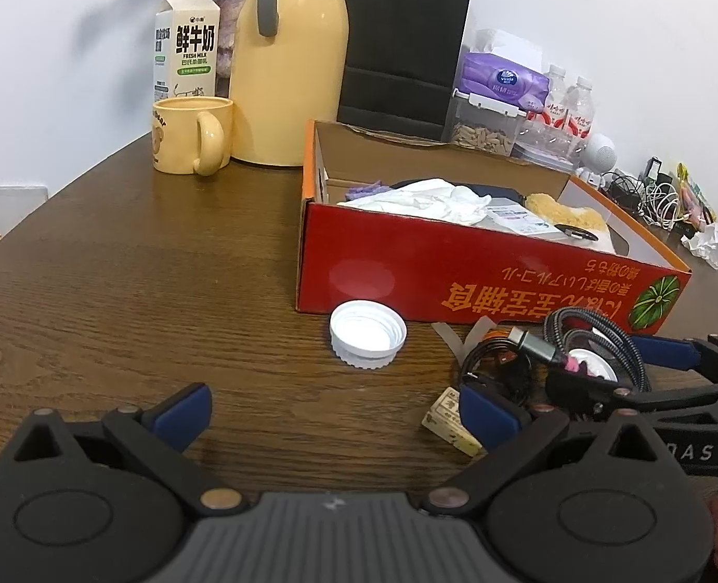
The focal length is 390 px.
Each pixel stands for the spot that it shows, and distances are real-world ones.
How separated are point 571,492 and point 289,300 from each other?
0.20 m

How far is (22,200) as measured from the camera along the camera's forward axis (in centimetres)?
65.5

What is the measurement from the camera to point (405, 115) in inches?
21.31

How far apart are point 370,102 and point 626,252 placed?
16.00 inches

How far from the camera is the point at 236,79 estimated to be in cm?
38.8

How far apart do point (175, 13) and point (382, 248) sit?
44.7 centimetres

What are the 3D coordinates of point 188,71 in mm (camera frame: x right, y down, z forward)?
(-226, -299, 427)

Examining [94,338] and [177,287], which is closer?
[94,338]

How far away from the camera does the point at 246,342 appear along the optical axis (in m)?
0.20

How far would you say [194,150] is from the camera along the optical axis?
0.37 metres

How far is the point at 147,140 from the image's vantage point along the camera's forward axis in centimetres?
48.1

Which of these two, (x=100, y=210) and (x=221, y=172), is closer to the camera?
(x=100, y=210)

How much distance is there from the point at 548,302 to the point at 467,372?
0.287ft

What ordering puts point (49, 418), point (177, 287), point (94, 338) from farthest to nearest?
point (177, 287) → point (94, 338) → point (49, 418)

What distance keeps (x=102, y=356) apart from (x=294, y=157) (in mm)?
331

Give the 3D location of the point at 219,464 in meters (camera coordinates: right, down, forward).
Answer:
(-0.057, 0.072, 0.142)

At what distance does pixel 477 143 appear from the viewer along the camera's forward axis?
0.55 metres

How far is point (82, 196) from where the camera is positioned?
1.029 feet

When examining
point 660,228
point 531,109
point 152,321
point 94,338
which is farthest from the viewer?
point 660,228

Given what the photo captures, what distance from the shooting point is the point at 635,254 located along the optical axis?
0.32 meters

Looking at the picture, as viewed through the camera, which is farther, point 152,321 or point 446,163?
point 446,163

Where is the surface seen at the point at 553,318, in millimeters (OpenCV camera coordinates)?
(121, 17, 218)

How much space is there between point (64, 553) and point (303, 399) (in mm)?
147
